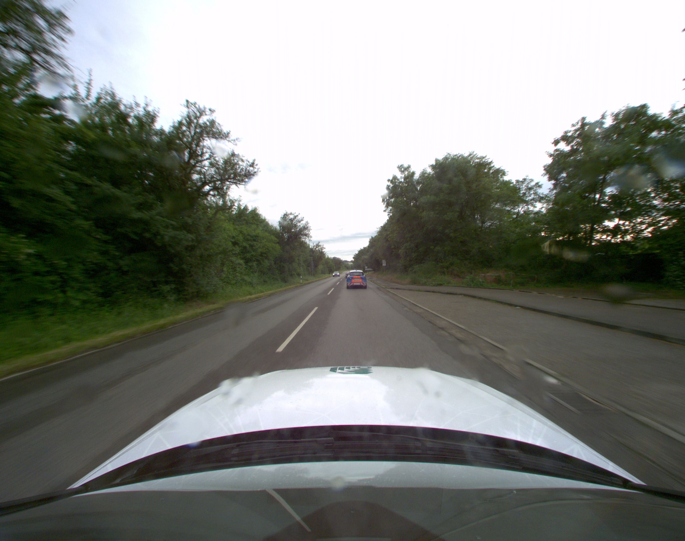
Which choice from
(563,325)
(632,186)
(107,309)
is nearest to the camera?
(563,325)

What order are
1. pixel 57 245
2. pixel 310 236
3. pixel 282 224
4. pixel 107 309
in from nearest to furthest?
pixel 57 245 → pixel 107 309 → pixel 282 224 → pixel 310 236

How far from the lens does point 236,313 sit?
10.7 metres

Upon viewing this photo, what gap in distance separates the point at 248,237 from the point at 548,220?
25.2m

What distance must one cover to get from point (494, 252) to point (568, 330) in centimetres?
1686

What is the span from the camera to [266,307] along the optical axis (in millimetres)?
11517

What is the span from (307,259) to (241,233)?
107ft

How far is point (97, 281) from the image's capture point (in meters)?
10.4

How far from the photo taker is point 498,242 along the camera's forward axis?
68.2 ft

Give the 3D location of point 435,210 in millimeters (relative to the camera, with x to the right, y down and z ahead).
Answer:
(7624, -4995, 22196)

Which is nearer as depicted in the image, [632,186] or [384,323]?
[384,323]

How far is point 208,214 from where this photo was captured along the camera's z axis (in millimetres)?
13371

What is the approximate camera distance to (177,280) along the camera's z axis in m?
13.6

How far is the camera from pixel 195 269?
45.2ft

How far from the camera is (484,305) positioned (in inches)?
383

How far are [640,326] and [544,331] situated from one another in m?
1.73

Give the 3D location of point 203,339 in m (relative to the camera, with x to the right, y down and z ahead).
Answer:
(-3.51, 1.70, 6.27)

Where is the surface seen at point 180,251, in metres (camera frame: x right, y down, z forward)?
(-8.32, -0.84, 12.74)

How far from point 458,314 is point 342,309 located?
423cm

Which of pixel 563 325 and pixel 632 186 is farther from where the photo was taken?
pixel 632 186

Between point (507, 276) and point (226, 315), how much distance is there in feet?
63.2

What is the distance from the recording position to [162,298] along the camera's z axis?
1258 centimetres

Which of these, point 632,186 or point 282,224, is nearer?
point 632,186
